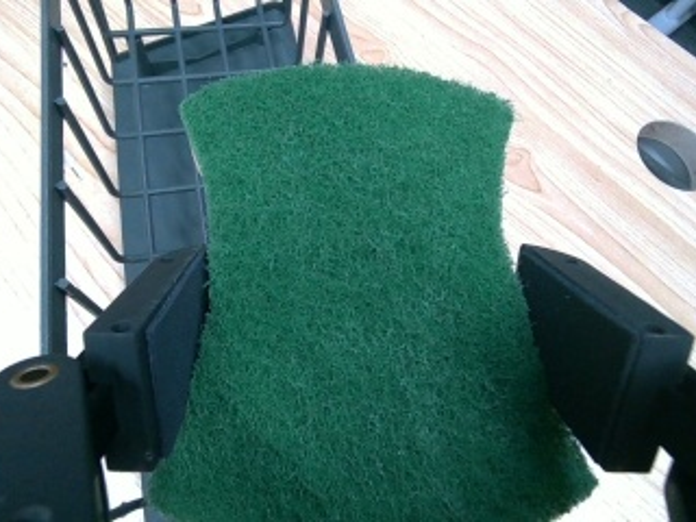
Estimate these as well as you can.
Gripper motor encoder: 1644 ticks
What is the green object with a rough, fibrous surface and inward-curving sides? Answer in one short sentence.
It is a scouring sponge.
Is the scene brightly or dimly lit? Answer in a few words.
Brightly lit.
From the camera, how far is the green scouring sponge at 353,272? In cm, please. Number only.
8.5
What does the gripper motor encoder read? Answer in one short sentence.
The gripper motor encoder reads 1644 ticks.
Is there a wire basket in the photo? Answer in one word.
Yes
